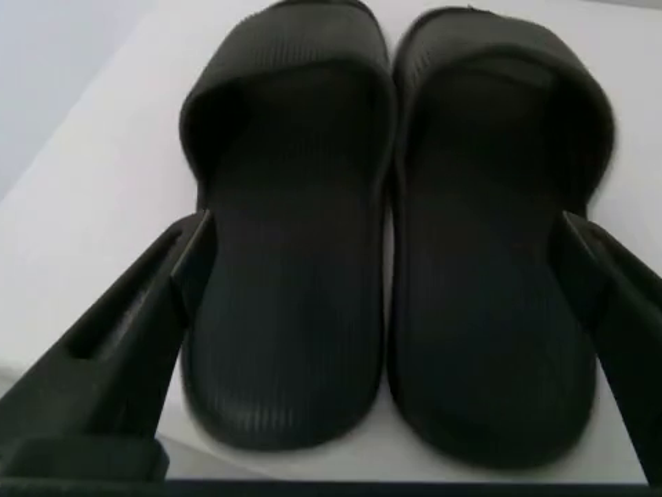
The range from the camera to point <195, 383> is 16.8 cm.
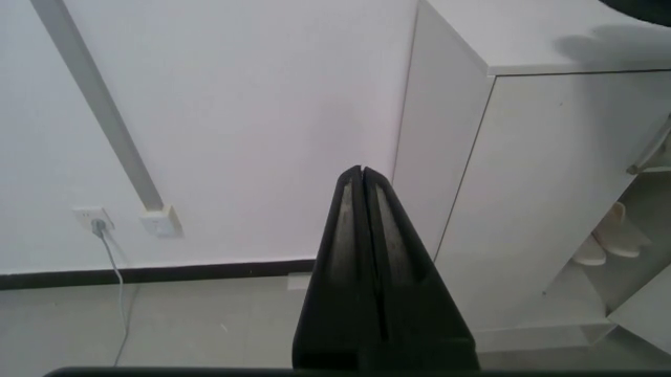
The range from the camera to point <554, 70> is 37.6 cm.
